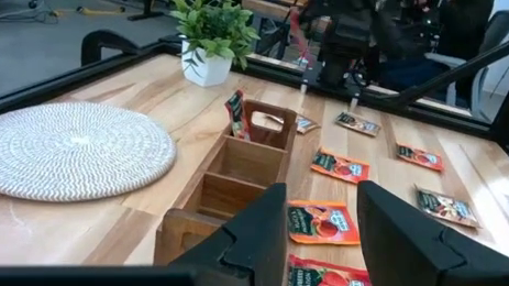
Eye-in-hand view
| jaw tip to the round white woven disc at x=74, y=151 distance | 13.8 inches |
| lateral gap to the brown three-compartment tray at x=244, y=165 | left 2.5 inches |
